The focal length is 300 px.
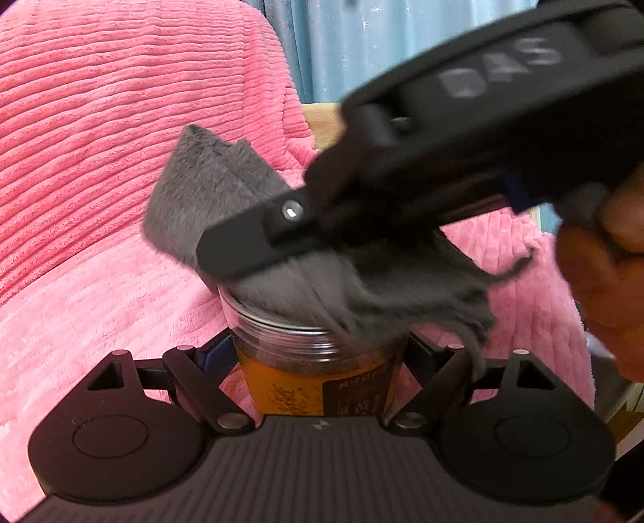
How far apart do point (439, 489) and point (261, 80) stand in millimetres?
706

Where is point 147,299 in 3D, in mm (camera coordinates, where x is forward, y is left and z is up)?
(267, 172, -29)

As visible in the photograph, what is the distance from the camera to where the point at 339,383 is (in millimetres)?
107

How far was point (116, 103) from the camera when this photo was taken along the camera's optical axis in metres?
0.320

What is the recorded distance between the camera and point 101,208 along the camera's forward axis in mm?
350

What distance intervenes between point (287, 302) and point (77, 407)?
2.79 inches

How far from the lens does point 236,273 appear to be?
97mm

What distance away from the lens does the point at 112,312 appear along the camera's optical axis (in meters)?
0.249

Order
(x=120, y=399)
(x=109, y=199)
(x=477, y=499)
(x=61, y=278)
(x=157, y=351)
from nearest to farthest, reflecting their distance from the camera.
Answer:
(x=477, y=499) < (x=120, y=399) < (x=157, y=351) < (x=61, y=278) < (x=109, y=199)

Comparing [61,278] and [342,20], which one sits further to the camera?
[342,20]

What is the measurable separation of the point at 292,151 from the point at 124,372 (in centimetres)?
64.7

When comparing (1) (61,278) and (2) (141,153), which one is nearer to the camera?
(1) (61,278)

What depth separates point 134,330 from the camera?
0.228m

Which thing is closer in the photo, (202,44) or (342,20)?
(202,44)

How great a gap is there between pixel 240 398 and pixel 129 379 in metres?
0.100

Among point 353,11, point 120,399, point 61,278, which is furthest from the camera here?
point 353,11

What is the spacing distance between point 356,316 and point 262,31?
736 mm

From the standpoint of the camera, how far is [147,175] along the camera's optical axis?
1.352ft

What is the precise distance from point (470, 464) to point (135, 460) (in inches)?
2.59

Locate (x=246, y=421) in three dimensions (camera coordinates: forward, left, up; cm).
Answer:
(6.4, 1.8, -3.5)

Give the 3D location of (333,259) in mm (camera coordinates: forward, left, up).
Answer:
(96, -2, 3)

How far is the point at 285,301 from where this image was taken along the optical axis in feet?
0.317

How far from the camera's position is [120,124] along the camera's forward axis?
340 millimetres
